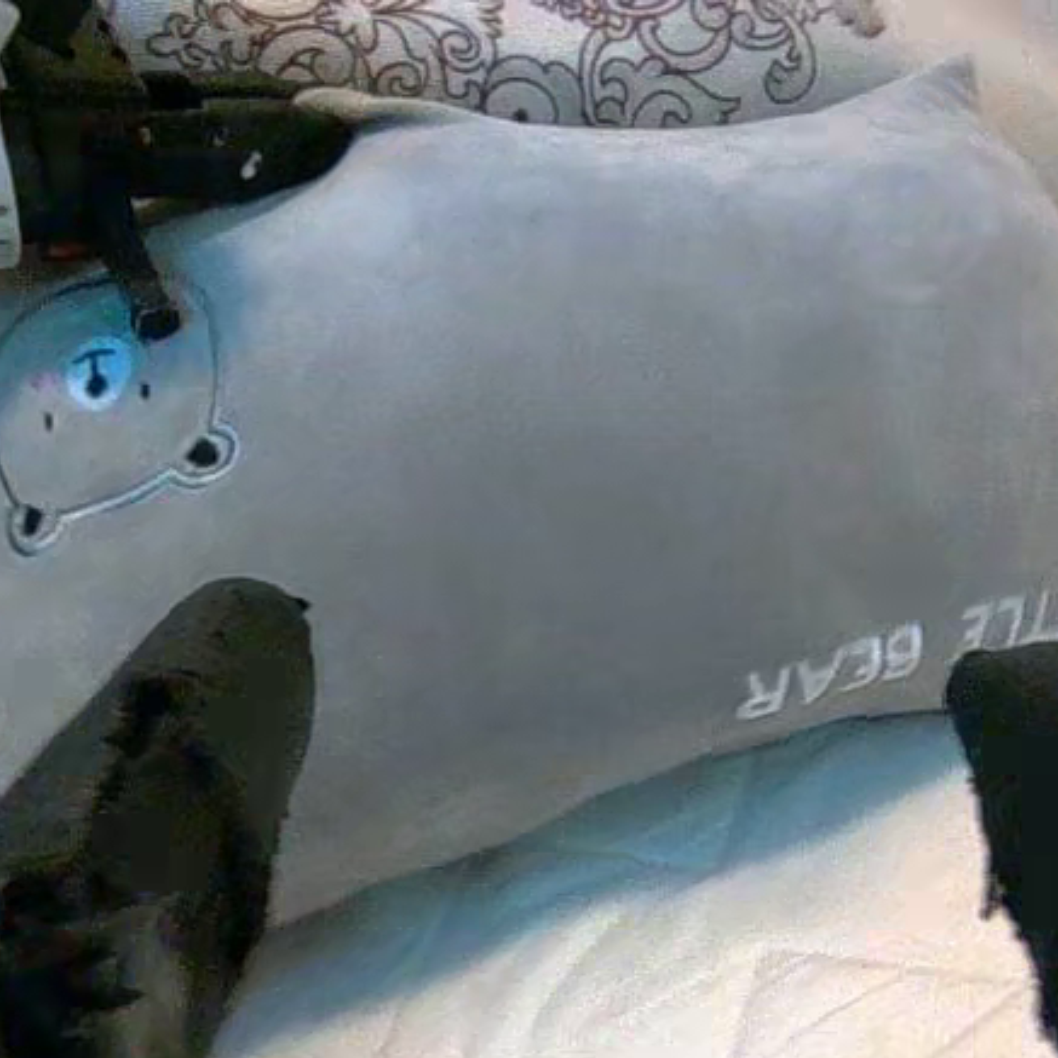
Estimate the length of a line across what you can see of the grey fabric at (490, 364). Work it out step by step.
Real size ≈ 22.6 cm
Edge pixels: (413, 106), (616, 785)
Size in the image = √((616 - 413)² + (785 - 106)²) = 709 px
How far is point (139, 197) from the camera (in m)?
0.29
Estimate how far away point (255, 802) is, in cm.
8.0
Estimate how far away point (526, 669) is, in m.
0.29
